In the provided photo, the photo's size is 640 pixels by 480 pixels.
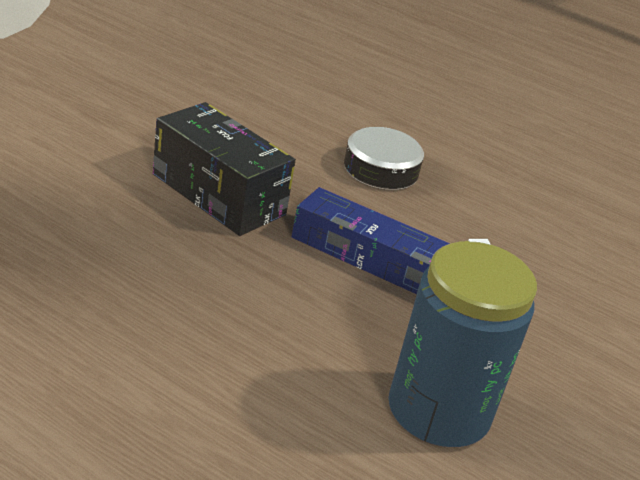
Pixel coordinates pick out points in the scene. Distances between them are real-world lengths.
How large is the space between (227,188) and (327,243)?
109 mm

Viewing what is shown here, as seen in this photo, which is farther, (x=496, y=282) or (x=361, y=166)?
(x=361, y=166)

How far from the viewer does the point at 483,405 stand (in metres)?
0.722

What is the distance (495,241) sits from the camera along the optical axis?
99.6 centimetres

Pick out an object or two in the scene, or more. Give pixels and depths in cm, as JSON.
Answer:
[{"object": "can", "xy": [383, 158], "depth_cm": 102.7}]

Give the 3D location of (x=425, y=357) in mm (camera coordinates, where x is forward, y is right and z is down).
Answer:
(708, 78, 87)

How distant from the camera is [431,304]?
0.688 metres

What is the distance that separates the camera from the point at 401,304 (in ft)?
2.907

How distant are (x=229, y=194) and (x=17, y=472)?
0.347 metres

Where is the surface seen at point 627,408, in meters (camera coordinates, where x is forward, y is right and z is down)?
(0.820, 0.263, 0.144)

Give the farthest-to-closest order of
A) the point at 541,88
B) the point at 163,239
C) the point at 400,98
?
the point at 541,88, the point at 400,98, the point at 163,239

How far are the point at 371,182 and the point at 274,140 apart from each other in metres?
0.132

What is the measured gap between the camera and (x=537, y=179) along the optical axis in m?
1.115

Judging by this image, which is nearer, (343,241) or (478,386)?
(478,386)

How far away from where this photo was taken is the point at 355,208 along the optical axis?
0.932 m

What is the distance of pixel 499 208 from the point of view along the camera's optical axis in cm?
105.0

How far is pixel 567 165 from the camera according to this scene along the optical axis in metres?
1.154

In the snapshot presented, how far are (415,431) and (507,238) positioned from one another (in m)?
0.325
